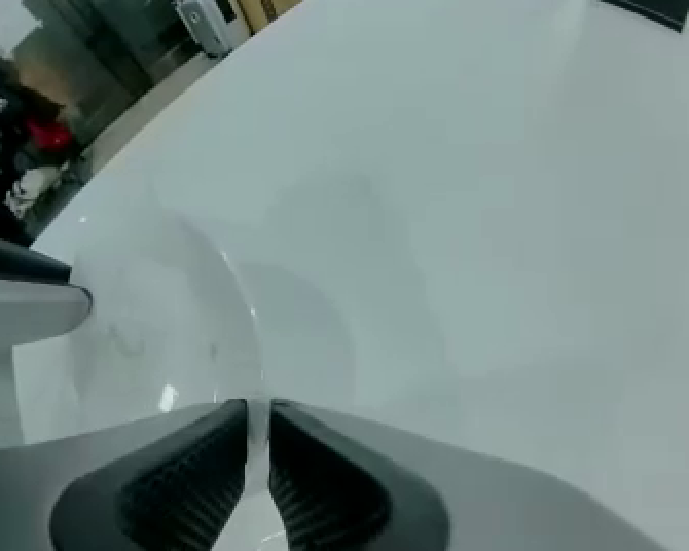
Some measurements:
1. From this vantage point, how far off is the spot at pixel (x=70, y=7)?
Its depth is about 1.105 m.
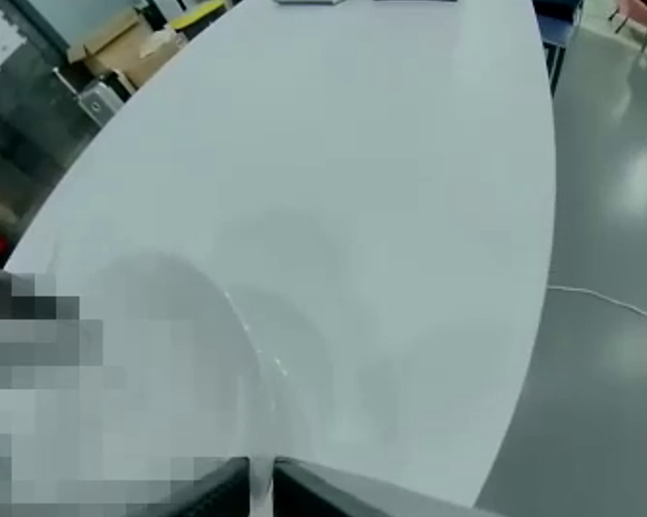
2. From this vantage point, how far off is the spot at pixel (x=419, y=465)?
Its depth is about 0.107 m.
